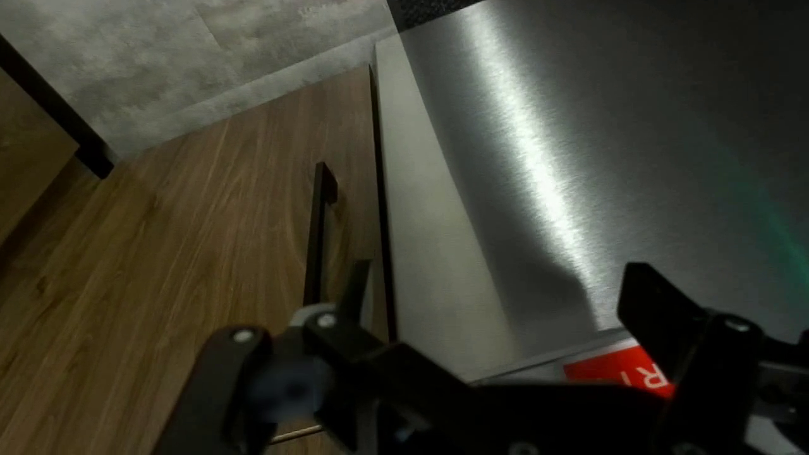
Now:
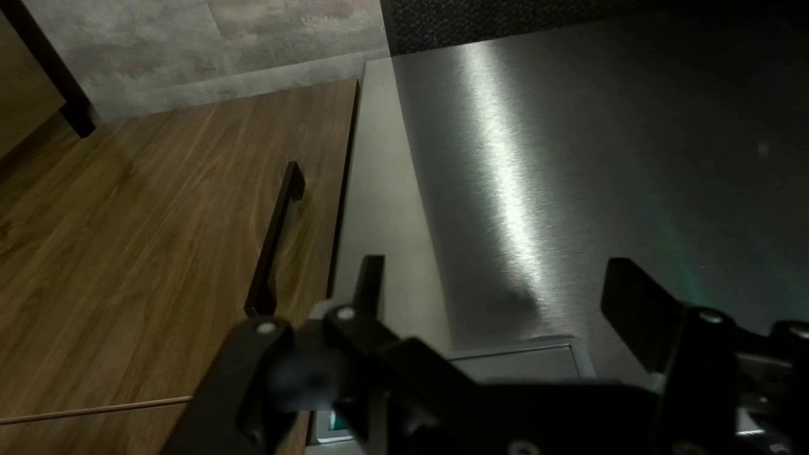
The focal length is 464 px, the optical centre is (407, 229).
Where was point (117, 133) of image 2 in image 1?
[136, 167]
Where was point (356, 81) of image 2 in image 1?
[368, 66]
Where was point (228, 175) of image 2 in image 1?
[254, 189]
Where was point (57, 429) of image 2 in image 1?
out of view
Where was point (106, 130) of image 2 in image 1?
[124, 166]
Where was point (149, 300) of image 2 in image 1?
[197, 338]
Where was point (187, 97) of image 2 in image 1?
[198, 117]
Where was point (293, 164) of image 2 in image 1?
[321, 165]
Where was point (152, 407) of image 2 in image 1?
out of view
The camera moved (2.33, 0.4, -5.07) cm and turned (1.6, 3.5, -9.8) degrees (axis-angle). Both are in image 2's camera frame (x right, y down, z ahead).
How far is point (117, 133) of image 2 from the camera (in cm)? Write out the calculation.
Same point in image 1: (136, 167)
Lens distortion: small
Corrected for the turn = (136, 167) rotated by (-1.6, -3.5, 9.8) degrees = (112, 129)
Shift in x = 112 - 117 = -5 px, too small to triangulate
Depth by eye ≈ 78.5 cm
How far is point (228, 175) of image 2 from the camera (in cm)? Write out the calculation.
Same point in image 1: (254, 189)
Lens distortion: small
Corrected for the turn = (254, 189) rotated by (-1.6, -3.5, 9.8) degrees = (231, 173)
Shift in x = 231 - 228 = 3 px, too small to triangulate
Depth by eye ≈ 61.0 cm
